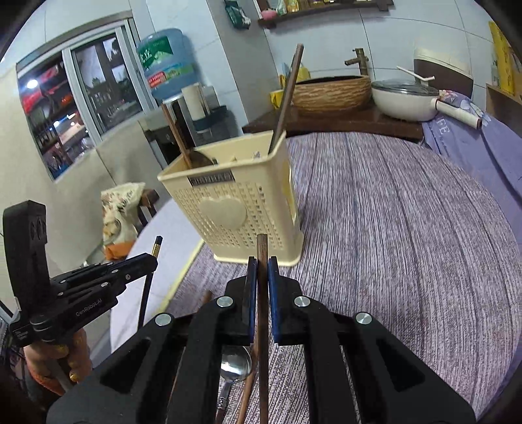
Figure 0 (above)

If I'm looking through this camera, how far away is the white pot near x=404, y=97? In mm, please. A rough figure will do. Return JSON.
{"estimate_mm": 442}
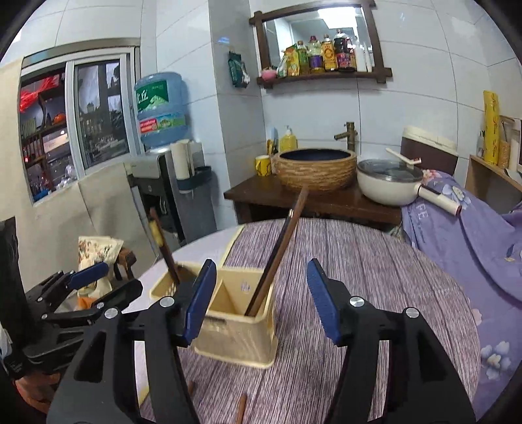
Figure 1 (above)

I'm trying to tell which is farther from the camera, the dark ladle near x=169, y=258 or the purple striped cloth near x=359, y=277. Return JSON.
{"estimate": "purple striped cloth"}
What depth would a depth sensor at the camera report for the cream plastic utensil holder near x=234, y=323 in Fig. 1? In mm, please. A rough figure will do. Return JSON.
{"estimate_mm": 175}
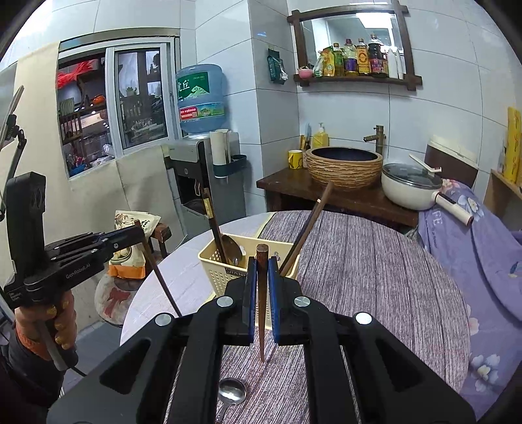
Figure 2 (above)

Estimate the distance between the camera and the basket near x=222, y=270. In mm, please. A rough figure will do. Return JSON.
{"estimate_mm": 274}
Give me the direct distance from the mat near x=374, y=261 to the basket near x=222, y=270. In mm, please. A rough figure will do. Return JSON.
{"estimate_mm": 380}
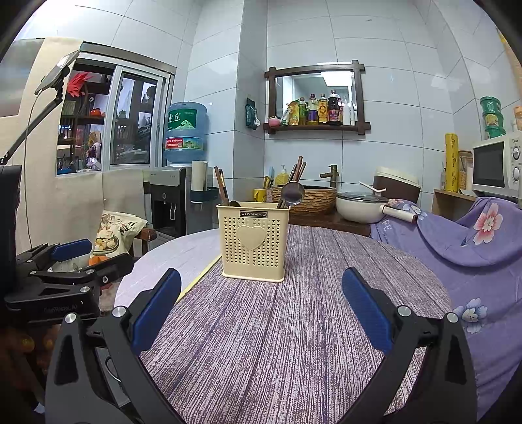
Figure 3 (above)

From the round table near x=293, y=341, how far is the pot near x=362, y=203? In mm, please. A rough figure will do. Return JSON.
{"estimate_mm": 763}
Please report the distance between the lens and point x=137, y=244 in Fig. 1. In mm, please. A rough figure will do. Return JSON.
{"estimate_mm": 1061}
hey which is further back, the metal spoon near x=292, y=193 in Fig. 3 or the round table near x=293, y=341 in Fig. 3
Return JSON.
{"estimate": "metal spoon"}
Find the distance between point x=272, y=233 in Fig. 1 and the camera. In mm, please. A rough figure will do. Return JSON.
{"estimate_mm": 571}
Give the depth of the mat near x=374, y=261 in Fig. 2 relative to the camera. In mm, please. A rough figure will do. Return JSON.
{"estimate_mm": 435}
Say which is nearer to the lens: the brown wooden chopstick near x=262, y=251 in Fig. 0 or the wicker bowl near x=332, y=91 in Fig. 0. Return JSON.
{"estimate": "brown wooden chopstick"}
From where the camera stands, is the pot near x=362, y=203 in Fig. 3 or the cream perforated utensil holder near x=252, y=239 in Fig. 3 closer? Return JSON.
{"estimate": "cream perforated utensil holder"}
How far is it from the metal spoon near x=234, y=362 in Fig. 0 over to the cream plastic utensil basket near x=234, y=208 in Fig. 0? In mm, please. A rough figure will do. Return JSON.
{"estimate_mm": 160}
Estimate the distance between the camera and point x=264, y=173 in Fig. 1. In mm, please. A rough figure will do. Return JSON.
{"estimate_mm": 1148}
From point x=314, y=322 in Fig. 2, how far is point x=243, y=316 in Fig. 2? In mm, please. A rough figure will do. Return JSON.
{"estimate_mm": 28}
